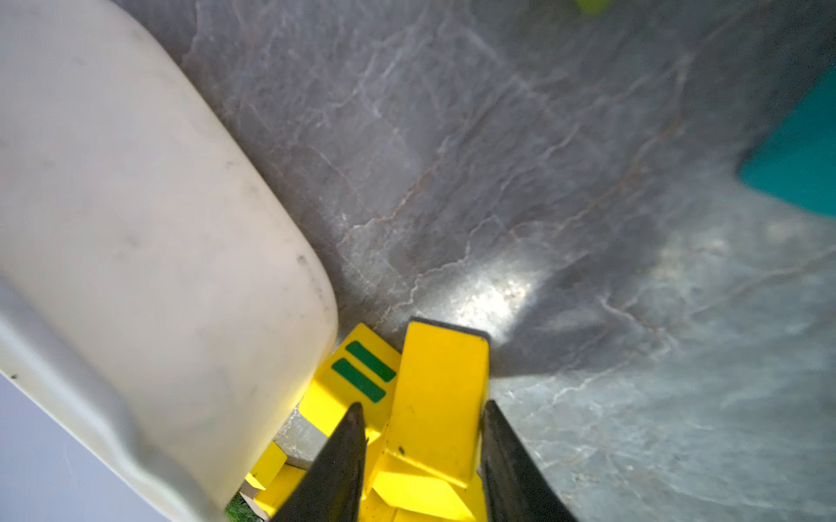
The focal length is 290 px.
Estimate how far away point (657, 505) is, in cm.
10.1
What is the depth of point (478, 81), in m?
0.064
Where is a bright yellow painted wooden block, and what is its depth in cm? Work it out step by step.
Pixel: (442, 379)
Edge pixels: (395, 395), (480, 413)
Span in pixels = sqrt((480 - 395)^2 + (413 - 395)^2) = 87 px
Actual span: about 2.7 cm
Distance = focal length * actual span / span in pixels = 290 * 2.7 / 87 = 9.0 cm
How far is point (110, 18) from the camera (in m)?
0.073
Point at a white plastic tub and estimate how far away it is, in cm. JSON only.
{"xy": [126, 247], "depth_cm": 5.8}
